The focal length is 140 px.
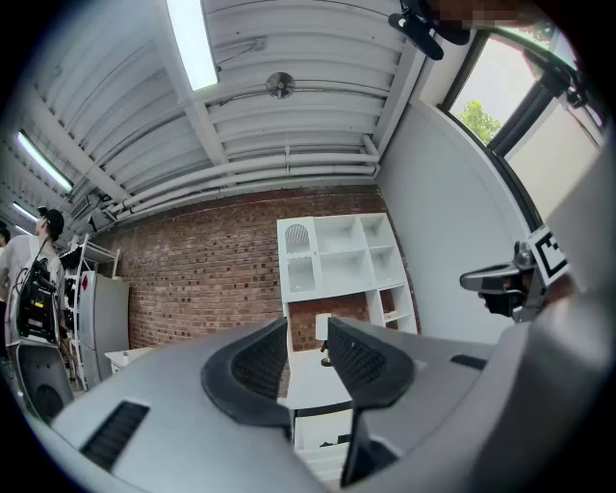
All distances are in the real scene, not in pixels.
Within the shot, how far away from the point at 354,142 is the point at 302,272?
1.718m

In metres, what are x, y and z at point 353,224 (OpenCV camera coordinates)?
(0.445, -0.199, 1.342)

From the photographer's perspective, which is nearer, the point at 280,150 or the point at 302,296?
the point at 302,296

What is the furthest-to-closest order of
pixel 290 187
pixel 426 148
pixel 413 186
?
pixel 290 187, pixel 413 186, pixel 426 148

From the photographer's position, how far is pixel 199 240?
1452mm

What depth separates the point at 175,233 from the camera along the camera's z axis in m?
1.473

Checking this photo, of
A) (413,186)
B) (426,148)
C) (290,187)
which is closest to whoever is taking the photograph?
(426,148)

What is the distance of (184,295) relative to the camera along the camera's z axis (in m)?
1.231

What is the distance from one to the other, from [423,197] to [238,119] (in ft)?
6.577

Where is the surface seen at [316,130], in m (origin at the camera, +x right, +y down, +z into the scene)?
(0.104, -1.292, 1.381)

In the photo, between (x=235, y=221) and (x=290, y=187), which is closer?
(x=235, y=221)

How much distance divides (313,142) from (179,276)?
2191 millimetres

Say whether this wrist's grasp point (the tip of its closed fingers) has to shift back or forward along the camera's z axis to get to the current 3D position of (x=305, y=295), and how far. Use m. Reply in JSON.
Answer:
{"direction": "forward", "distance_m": 0.870}

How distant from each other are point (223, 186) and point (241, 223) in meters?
0.535

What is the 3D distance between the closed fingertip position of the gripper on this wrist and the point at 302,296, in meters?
0.917

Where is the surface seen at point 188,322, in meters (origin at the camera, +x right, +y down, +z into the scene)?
(-1.210, 0.781, 1.140)

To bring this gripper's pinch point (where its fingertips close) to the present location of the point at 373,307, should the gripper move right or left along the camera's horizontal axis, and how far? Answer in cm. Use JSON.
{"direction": "right", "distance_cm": 54.1}

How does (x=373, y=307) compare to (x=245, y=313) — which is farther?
(x=245, y=313)

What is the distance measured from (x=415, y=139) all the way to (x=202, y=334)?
282.1cm

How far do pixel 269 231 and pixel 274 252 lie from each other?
0.245 meters

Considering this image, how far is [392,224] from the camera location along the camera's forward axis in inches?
63.38

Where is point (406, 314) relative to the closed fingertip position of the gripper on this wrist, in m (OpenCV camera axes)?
(0.790, 0.498, 0.860)

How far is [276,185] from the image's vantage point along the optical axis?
1.682 m

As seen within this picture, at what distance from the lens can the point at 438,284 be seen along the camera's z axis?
105.3cm

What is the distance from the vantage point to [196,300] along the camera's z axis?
1222 millimetres

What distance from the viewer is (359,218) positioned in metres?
1.246

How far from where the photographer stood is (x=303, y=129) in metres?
1.358
